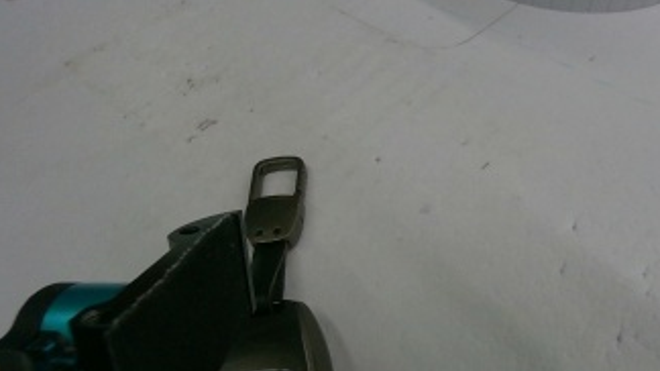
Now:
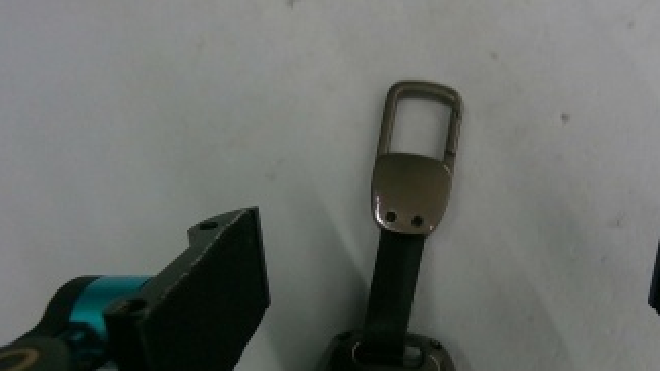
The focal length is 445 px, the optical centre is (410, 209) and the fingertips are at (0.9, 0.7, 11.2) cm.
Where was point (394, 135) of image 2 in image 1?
[261, 193]
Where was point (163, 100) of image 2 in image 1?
[98, 213]
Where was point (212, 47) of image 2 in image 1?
[135, 175]
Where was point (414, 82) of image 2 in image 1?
[271, 159]
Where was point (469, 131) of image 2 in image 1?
[314, 181]
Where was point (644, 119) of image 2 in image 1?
[430, 148]
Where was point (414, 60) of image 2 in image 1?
[273, 151]
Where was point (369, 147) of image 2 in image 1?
[244, 202]
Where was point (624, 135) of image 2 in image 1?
[419, 160]
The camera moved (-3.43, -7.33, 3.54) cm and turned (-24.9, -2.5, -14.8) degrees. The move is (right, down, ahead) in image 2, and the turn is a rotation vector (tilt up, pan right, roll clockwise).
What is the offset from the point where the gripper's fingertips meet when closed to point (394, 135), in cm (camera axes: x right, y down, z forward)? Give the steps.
In image 1: (261, 193)
Lens distortion: small
Corrected for the turn = (261, 193) rotated by (24.9, 2.5, 14.8) degrees = (300, -56)
Parallax in y = -56 - 135 = -191 px
Pixels from centre = -56 - 209 = -265 px
Depth = (focal length * move down - pixels from centre * move ahead) / parallax = (445 * (-7.33) - (-265) * 3.54) / (-191) = (-3261.85 - (-938.1)) / (-191) = -2323.75 / (-191) = 12.2 cm
Right of the camera = (x - centre x) * depth / focal length = (394 - 410) * 12.2 / 445 = -0.4 cm
Down from the camera = (y - centre y) * depth / focal length = (135 - 209) * 12.2 / 445 = -2.0 cm
Offset = (right, down, depth) - fingertips = (-0.4, -2.0, 12.2) - (0.9, 0.7, 11.2) = (-1.3, -2.7, 1.0) cm
Between the fingers? no
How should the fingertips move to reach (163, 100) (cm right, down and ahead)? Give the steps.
In image 1: (98, 213)
Lens distortion: small
Corrected for the turn = (98, 213) rotated by (24.9, 2.5, 14.8) degrees = (122, -79)
Parallax in y = -79 - 100 = -179 px
Pixels from centre = -79 - 209 = -288 px
Depth = (focal length * move down - pixels from centre * move ahead) / parallax = (445 * (-7.33) - (-288) * 3.54) / (-179) = (-3261.85 - (-1019.52)) / (-179) = -2242.33 / (-179) = 12.5 cm
Right of the camera = (x - centre x) * depth / focal length = (163 - 410) * 12.5 / 445 = -6.9 cm
Down from the camera = (y - centre y) * depth / focal length = (100 - 209) * 12.5 / 445 = -3.1 cm
Offset = (right, down, depth) - fingertips = (-6.9, -3.1, 12.5) - (0.9, 0.7, 11.2) = (-7.8, -3.8, 1.3) cm
Between the fingers? no
